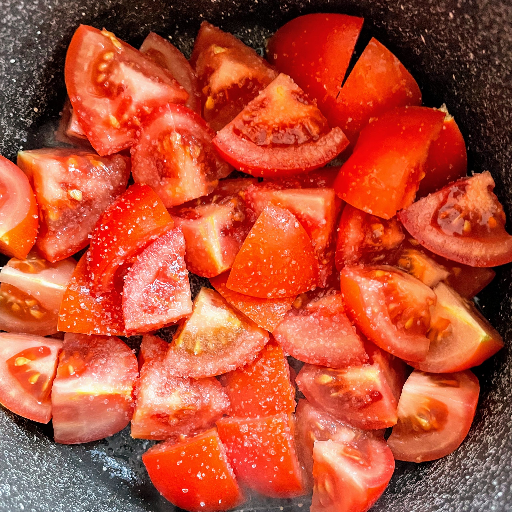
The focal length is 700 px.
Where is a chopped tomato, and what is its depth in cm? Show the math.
Pixel: (279, 134)
Opposite edges: (214, 139), (340, 129)
Apparent size = sqrt((340 - 214)^2 + (139 - 129)^2) = 126 px
Physical size ≈ 4.6 cm
Depth = focal length * physical size / apparent size = 700 * 4.6 / 126 = 25.6 cm
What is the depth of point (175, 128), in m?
0.252
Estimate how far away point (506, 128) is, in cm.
24.5
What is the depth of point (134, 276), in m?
0.251
